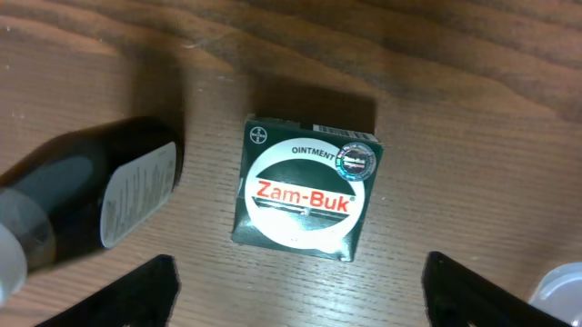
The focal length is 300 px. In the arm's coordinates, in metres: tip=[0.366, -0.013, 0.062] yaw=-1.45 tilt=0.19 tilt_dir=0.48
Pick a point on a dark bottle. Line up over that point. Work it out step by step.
Dark bottle: pixel (84, 190)
Spot straight below the gripper: (298, 209)
Gap right in the picture: about -0.070 m
Gap up in the picture: about 0.024 m
Picture right, in the arm's axes = (cos(yaw), sin(yaw)) = (cos(-1.45), sin(-1.45)) = (0.121, -0.993)
Picture up, in the arm's axes = (-sin(yaw), cos(yaw)) = (0.993, 0.121)
Move = gap right * picture right + gap up * picture up = -0.070 * (0.121, -0.993) + 0.024 * (0.993, 0.121) = (0.015, 0.072) m
Goal = tip + move = (0.366, -0.013) + (0.015, 0.072) = (0.381, 0.059) m
Length of the move = sqrt(0.015^2 + 0.072^2) = 0.074 m
Lined up already (within 0.02 m)? 0.074 >= 0.02, so no
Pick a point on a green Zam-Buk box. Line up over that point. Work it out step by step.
Green Zam-Buk box: pixel (310, 163)
Spot straight below the gripper: (298, 209)
Gap right in the picture: about 0.005 m
Gap up in the picture: about 0.023 m
Picture right, in the arm's axes = (cos(yaw), sin(yaw)) = (cos(-1.45), sin(-1.45)) = (0.121, -0.993)
Picture up, in the arm's axes = (-sin(yaw), cos(yaw)) = (0.993, 0.121)
Move = gap right * picture right + gap up * picture up = 0.005 * (0.121, -0.993) + 0.023 * (0.993, 0.121) = (0.023, -0.002) m
Goal = tip + move = (0.366, -0.013) + (0.023, -0.002) = (0.389, -0.015) m
Length of the move = sqrt(0.023^2 + (-0.002)^2) = 0.023 m
Lined up already (within 0.02 m)? 0.023 >= 0.02, so no
